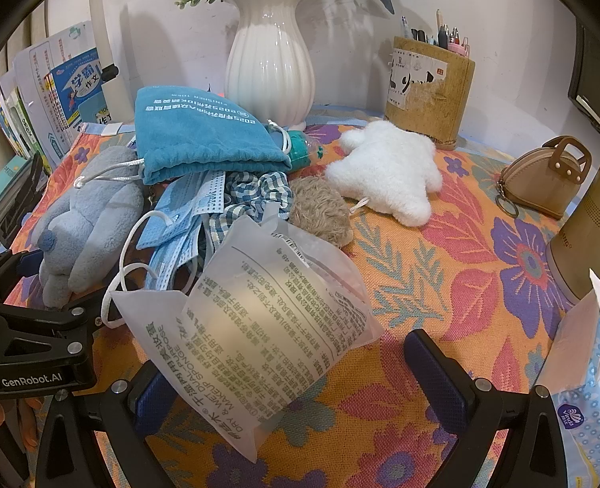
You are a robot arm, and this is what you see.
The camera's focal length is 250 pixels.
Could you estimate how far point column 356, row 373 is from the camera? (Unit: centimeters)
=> 9.8
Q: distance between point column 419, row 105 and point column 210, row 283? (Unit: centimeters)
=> 26.3
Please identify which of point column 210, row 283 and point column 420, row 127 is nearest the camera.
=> point column 210, row 283
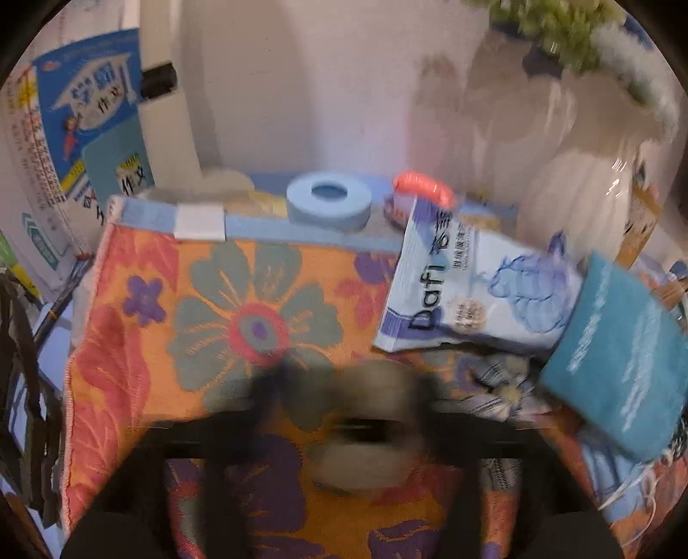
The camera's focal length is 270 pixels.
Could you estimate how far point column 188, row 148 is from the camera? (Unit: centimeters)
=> 19.2
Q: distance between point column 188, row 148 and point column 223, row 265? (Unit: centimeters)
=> 14.8
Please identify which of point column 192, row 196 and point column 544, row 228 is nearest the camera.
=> point column 544, row 228
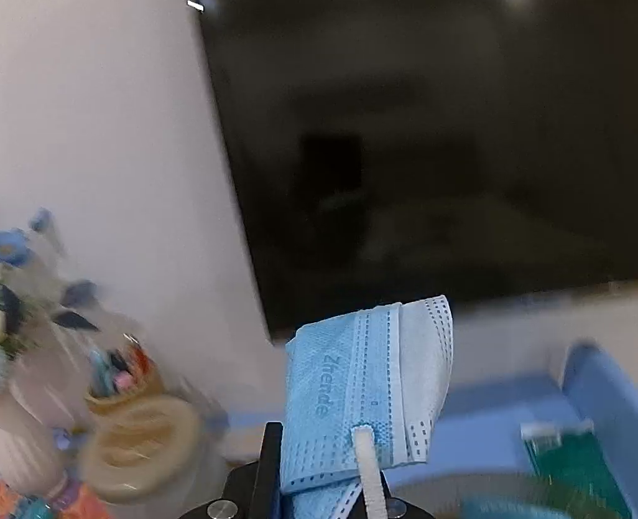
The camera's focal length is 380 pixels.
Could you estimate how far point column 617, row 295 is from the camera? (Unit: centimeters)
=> 40.5
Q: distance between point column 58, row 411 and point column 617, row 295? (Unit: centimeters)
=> 85.8
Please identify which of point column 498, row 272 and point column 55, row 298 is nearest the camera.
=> point column 498, row 272
